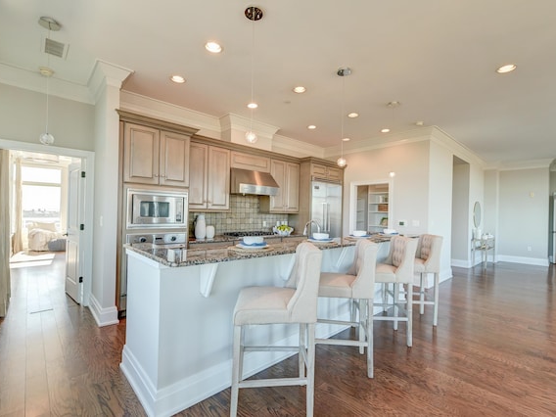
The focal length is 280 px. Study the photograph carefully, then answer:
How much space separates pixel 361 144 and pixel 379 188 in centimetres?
177

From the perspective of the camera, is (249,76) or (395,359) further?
(249,76)

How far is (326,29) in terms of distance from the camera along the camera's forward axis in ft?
7.79

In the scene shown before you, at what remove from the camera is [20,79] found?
10.7ft

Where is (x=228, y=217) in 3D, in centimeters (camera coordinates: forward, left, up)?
(493, 87, -16)

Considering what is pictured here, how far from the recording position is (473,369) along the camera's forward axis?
7.70 feet

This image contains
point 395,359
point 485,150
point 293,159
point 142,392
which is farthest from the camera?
point 485,150

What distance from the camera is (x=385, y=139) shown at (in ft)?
18.1

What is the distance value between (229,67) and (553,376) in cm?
413

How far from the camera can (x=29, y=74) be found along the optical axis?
10.8 feet

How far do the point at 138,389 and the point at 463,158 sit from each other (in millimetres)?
7319

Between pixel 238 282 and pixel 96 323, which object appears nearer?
pixel 238 282

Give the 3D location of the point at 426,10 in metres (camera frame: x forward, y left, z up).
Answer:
(2.09, -1.13, 1.51)

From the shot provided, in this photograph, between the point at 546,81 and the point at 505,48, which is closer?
the point at 505,48

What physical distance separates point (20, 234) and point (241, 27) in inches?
358

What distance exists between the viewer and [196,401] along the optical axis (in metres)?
1.89

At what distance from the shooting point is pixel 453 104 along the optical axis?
3.83m

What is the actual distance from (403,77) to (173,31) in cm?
245

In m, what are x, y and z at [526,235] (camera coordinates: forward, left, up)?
(7.80, -7.06, -0.77)

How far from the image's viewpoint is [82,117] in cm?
364

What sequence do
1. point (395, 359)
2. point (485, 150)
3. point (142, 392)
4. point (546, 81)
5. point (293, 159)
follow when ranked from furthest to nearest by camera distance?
point (485, 150) > point (293, 159) > point (546, 81) > point (395, 359) > point (142, 392)

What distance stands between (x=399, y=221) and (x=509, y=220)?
527 centimetres

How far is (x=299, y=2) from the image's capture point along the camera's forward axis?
2070 mm
